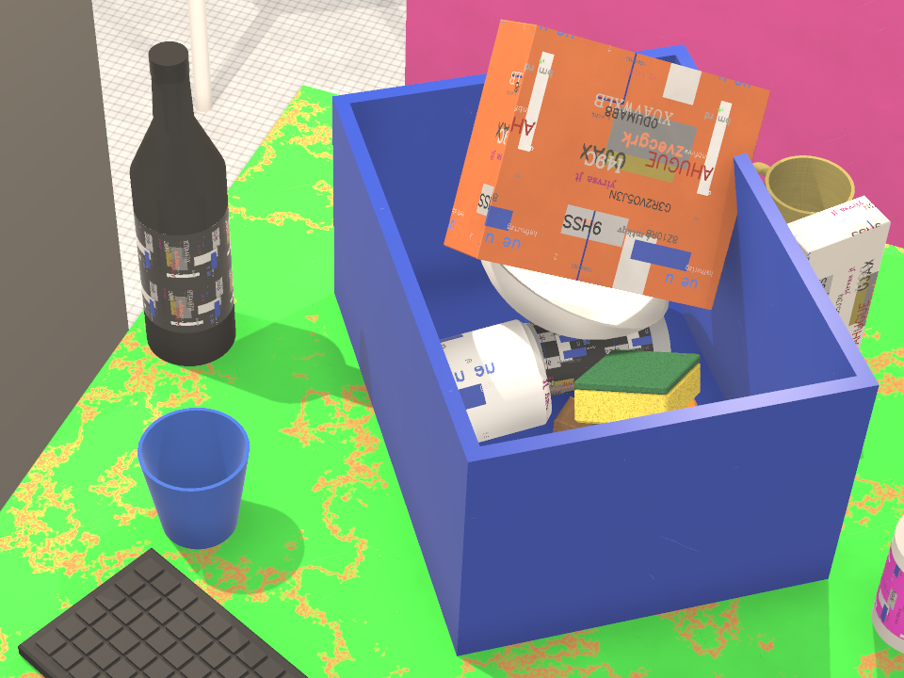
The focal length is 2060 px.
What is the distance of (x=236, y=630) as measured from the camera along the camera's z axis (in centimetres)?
153.1

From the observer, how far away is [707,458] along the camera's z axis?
1.453 m

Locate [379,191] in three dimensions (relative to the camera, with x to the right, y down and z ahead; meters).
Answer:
(-0.055, -0.112, 1.574)

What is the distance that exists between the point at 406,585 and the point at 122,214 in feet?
5.688

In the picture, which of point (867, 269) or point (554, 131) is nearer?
point (554, 131)

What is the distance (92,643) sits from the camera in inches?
59.77

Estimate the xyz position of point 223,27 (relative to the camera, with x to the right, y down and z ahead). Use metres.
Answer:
(-0.393, -0.535, 3.550)

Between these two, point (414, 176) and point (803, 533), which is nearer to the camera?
point (803, 533)

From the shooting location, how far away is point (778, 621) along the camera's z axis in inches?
61.95

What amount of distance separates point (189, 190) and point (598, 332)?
0.338 metres

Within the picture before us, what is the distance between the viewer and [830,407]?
1450mm

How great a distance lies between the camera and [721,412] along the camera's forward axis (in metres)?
1.424

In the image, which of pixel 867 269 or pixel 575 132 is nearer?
pixel 575 132

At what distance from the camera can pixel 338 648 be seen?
154.3 cm

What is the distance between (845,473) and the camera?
1.511m

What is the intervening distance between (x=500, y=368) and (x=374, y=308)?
0.382 ft

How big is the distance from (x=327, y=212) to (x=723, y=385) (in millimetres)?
405
